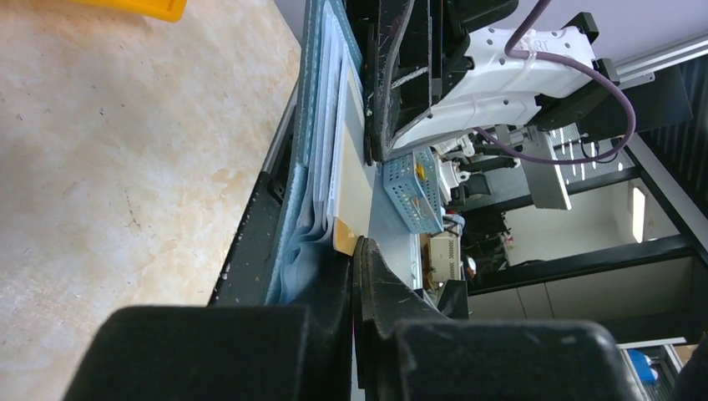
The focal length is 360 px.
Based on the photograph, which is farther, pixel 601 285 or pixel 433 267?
pixel 601 285

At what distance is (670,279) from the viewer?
3.680 metres

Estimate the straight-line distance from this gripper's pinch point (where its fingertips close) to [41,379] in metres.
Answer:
0.197

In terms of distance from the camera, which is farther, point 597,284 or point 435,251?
point 597,284

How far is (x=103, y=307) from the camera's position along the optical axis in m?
0.233

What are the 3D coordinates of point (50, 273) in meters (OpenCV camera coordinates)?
(-0.184, 0.043, 0.212)

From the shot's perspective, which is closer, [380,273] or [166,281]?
[380,273]

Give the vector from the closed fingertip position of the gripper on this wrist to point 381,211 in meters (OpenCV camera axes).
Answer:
(0.046, 0.005, 0.644)

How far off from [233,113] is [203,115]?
0.053 metres

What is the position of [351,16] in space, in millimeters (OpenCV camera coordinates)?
(-4, -92, 179)

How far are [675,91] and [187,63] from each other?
0.973m

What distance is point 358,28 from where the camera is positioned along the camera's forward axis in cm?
18.2

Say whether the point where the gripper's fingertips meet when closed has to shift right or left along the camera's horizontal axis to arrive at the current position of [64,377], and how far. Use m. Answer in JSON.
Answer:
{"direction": "left", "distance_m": 0.170}

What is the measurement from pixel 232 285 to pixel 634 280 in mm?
4636

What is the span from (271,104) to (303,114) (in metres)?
0.437

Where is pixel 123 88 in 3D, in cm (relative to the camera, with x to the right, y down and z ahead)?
(-19.4, -9.2, 29.3)

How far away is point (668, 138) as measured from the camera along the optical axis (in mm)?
3954

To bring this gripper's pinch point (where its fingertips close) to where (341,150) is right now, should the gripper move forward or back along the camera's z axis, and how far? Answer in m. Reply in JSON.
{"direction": "back", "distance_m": 0.040}

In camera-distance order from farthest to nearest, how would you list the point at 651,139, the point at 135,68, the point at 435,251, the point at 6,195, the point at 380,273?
the point at 651,139
the point at 435,251
the point at 135,68
the point at 6,195
the point at 380,273

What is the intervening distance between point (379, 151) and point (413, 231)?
0.836 metres

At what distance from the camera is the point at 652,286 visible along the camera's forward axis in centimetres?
373.6

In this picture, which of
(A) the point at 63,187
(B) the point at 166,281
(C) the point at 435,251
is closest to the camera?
(A) the point at 63,187

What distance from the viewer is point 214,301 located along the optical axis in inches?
12.52

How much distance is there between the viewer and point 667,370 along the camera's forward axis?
2.952 m

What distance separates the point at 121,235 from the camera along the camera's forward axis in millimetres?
258

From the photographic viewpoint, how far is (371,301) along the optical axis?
0.281 ft

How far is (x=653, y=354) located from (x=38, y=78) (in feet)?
13.784
